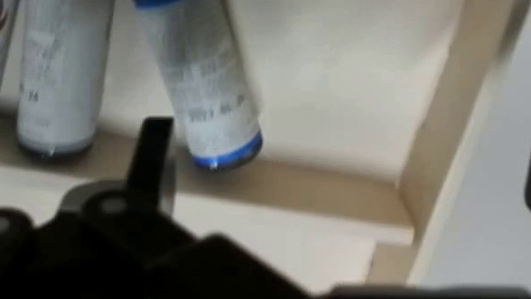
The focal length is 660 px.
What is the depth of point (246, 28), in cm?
21.1
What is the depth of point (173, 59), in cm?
19.1
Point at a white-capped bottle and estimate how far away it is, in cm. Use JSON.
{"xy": [181, 14], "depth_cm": 18.7}
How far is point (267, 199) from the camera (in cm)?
21.6
